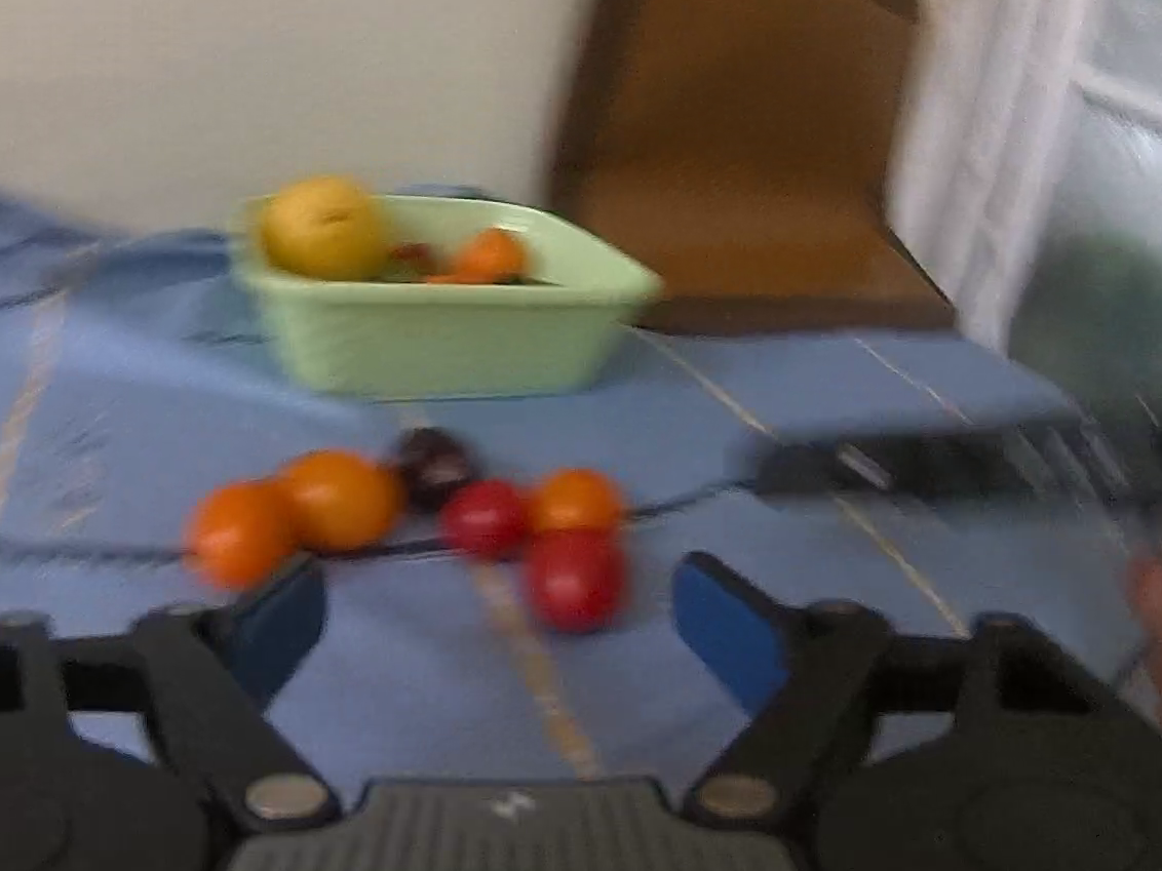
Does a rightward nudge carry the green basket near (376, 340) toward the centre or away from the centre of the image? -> toward the centre
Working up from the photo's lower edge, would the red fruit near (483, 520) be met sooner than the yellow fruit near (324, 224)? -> yes
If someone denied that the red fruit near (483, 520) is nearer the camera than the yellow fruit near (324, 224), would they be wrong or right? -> wrong
